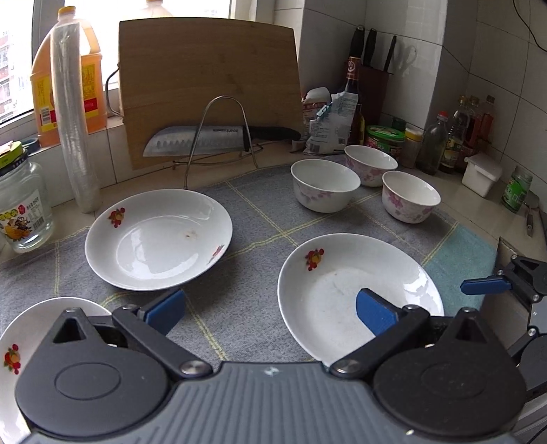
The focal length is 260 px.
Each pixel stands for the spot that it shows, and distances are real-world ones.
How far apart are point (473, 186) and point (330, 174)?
18.66 inches

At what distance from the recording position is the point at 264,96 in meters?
0.453

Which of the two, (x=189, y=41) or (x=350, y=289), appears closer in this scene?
(x=350, y=289)

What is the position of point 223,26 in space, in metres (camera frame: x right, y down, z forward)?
(-0.086, -0.346, 0.361)

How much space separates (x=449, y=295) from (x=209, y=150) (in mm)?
421

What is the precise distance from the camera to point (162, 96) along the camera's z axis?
0.343 m

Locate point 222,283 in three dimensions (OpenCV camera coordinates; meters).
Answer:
(-0.054, 0.065, 0.272)

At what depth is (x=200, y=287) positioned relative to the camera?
263 mm

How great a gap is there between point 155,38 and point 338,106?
1.331 feet

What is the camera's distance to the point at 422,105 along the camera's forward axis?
0.559m

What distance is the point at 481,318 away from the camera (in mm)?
71

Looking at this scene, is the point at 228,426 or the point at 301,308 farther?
the point at 301,308

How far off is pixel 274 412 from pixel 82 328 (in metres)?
0.070

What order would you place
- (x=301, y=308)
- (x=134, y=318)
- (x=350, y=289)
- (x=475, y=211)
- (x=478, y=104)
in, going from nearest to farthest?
1. (x=134, y=318)
2. (x=301, y=308)
3. (x=350, y=289)
4. (x=475, y=211)
5. (x=478, y=104)

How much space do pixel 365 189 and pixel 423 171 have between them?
0.271 meters

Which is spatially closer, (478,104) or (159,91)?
(159,91)

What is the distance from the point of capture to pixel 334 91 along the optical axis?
635 millimetres

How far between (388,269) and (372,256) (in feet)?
0.086

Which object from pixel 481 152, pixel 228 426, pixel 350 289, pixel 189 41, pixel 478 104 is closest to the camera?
pixel 228 426

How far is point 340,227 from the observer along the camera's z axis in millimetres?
372

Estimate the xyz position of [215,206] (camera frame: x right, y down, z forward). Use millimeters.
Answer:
(-74, -21, 331)

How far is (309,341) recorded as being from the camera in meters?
0.202

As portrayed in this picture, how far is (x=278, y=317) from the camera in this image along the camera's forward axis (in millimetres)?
244
